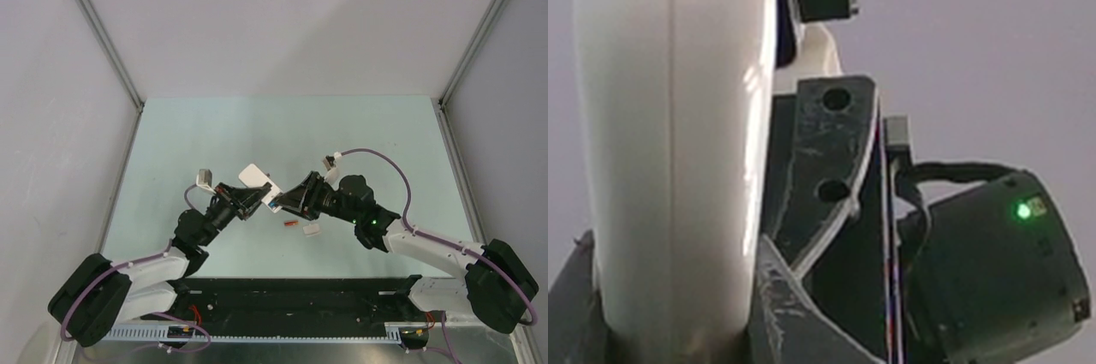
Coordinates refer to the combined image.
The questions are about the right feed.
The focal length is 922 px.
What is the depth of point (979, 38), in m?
0.798
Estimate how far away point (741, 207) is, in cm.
9.2
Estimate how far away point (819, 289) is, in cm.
24.2
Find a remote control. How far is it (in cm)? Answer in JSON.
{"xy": [669, 85], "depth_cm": 8.0}
